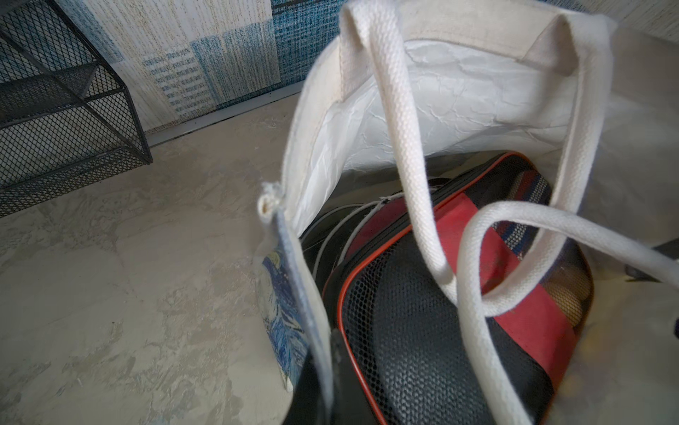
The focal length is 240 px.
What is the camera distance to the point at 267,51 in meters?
0.403

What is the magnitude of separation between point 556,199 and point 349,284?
151mm

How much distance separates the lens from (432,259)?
134 millimetres

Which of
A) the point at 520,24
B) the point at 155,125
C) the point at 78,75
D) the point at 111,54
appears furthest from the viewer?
the point at 155,125

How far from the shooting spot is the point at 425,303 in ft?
0.527

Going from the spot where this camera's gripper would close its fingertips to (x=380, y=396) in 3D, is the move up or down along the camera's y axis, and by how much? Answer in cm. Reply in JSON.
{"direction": "down", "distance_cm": 5.4}

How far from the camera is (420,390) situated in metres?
0.143

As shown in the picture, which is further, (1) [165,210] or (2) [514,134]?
(1) [165,210]

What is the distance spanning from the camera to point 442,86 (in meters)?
0.164

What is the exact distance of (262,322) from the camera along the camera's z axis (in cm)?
32.0

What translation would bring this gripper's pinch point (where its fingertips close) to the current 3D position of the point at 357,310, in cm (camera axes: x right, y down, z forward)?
(1.8, 1.1, 5.5)

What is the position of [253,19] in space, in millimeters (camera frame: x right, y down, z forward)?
(-111, -260, 353)

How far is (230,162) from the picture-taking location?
1.278 ft

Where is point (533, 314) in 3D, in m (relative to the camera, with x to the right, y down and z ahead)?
(0.159, 0.079, 0.184)

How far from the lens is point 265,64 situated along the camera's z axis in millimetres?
419

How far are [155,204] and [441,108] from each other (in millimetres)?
394

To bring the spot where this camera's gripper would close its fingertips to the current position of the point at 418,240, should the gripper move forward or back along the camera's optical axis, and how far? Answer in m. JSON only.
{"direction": "forward", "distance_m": 0.034}

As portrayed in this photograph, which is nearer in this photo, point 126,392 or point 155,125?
point 126,392

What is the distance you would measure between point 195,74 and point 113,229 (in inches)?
9.79

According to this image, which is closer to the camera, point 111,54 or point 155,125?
point 111,54

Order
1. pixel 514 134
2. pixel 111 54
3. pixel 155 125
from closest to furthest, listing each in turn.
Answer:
1. pixel 514 134
2. pixel 111 54
3. pixel 155 125

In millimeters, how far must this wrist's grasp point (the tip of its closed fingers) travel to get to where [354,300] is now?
59

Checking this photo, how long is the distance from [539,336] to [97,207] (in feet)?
1.762

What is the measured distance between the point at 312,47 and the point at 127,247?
430 mm

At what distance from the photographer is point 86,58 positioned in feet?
0.893

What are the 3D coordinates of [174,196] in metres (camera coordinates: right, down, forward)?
(-0.235, -0.014, 0.364)

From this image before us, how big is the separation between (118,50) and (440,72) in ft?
1.257
